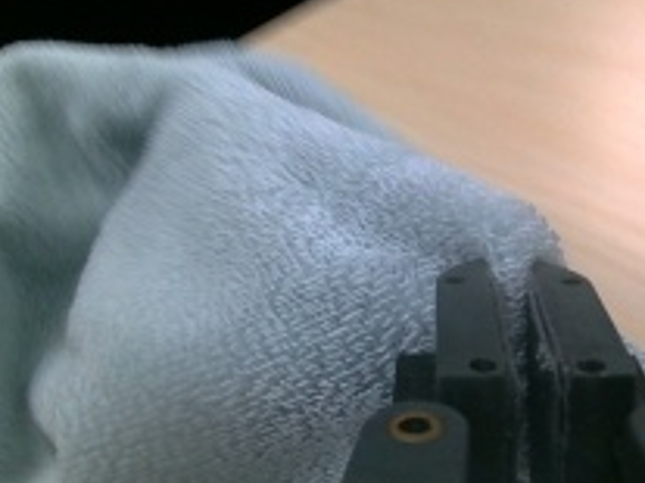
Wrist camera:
Operator: camera to the fabric at 260,356 distance pls
Robot: The fabric at 260,356 sits about 13 centimetres away.
Operator: camera to the surface at 119,285 distance pls
Robot: The surface at 119,285 sits about 17 centimetres away.
Operator: camera to the surface at 624,425 distance pls
Robot: The surface at 624,425 sits about 7 centimetres away.
Operator: camera to the surface at 160,232 distance pls
Robot: The surface at 160,232 sits about 18 centimetres away.
